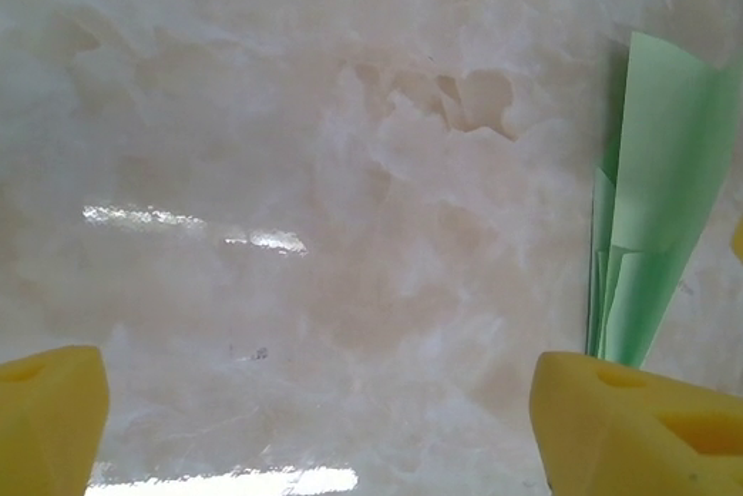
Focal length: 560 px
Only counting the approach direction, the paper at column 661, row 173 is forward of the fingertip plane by 17.9 cm.
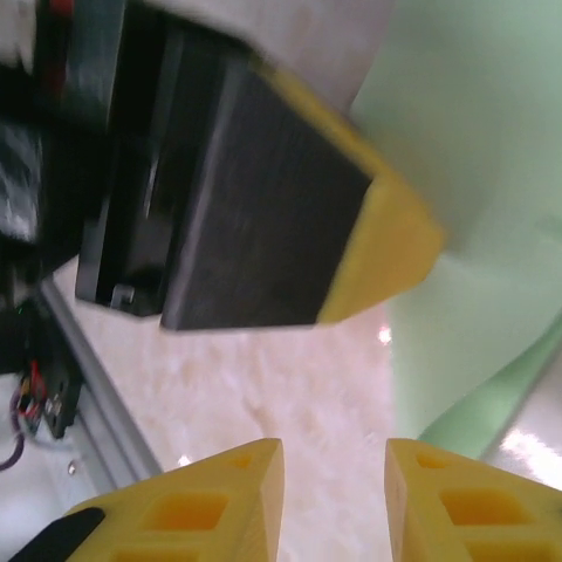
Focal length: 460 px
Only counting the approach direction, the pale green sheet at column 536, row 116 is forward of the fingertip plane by 5.9 cm.
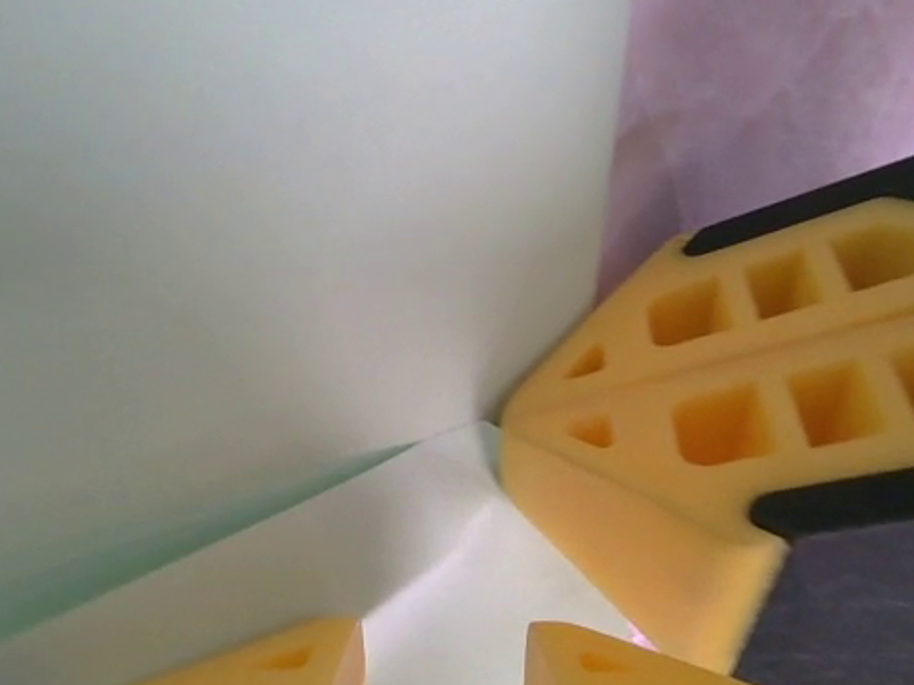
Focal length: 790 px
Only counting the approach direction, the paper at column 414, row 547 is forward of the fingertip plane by 1.1 cm.
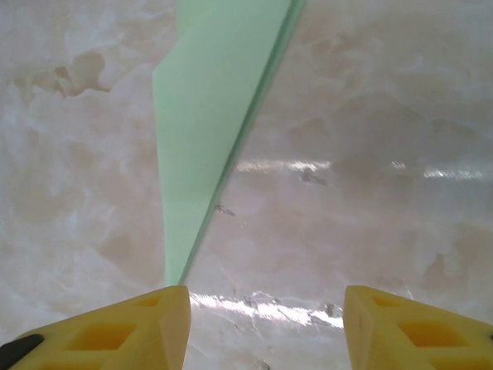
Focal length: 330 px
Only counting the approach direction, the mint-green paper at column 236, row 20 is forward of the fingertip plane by 13.2 cm.
